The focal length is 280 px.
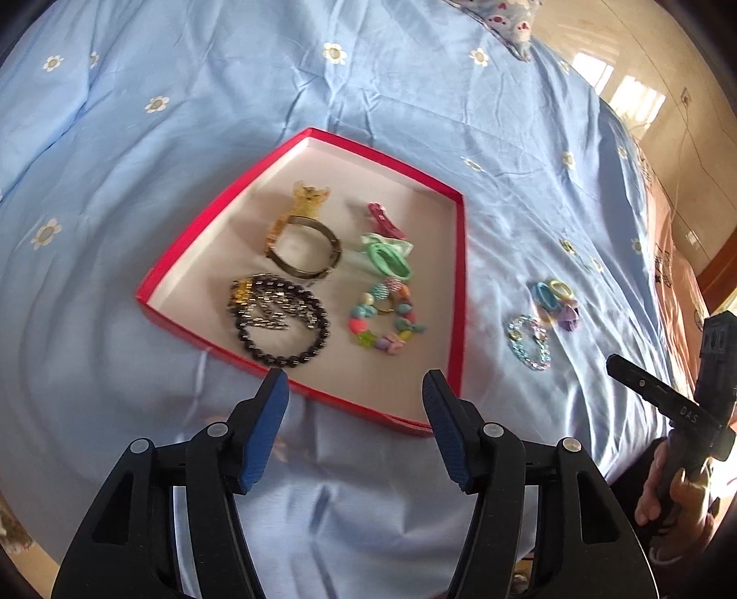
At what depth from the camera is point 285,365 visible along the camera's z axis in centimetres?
16.9

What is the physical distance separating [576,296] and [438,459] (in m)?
0.332

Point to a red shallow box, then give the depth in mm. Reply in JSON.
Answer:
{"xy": [455, 276], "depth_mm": 250}

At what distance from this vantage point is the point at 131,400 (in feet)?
0.403

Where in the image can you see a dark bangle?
(304, 251)

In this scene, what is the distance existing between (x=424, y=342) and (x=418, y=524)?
131 mm

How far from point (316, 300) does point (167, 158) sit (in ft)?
0.906

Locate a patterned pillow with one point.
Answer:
[506, 24]

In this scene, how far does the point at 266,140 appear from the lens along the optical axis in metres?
0.338

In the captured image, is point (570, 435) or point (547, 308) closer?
point (570, 435)

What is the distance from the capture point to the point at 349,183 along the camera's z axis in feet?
0.974

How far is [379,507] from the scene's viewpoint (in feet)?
0.417

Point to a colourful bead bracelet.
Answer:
(384,317)

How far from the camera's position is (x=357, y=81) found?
0.393 meters

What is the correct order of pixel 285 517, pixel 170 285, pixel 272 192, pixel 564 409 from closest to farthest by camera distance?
pixel 285 517 → pixel 170 285 → pixel 564 409 → pixel 272 192

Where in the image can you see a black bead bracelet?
[281,322]

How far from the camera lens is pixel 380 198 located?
29.8 cm

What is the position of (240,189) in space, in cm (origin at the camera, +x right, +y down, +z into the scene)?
(-9.9, -9.8, 21.7)

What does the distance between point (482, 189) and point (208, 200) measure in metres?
0.368

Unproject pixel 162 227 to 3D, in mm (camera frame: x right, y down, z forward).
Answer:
(-167, -66, 198)

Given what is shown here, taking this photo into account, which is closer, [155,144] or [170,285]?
[170,285]

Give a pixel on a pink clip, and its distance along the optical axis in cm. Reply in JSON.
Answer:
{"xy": [384, 219], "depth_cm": 26.6}

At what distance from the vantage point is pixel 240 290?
0.175 metres
